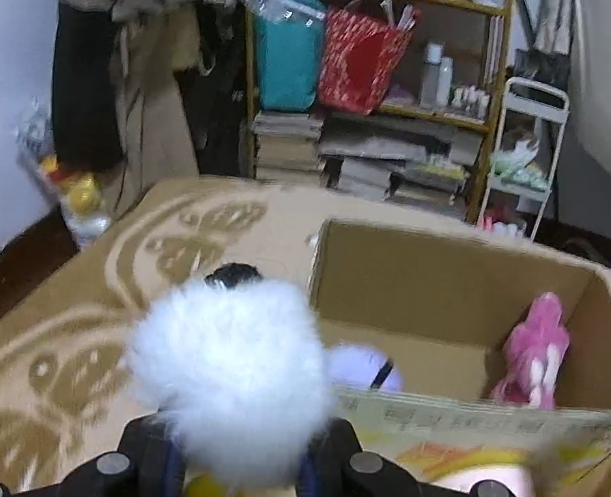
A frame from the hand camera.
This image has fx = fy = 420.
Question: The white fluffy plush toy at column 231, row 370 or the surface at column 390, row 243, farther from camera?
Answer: the surface at column 390, row 243

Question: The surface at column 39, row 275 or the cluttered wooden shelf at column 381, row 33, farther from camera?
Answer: the surface at column 39, row 275

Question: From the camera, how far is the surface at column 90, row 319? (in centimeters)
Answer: 37.6cm

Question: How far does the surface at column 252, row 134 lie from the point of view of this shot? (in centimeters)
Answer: 118.7cm

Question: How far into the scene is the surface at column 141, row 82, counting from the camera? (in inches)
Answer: 39.8in

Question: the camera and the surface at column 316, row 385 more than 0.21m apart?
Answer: no

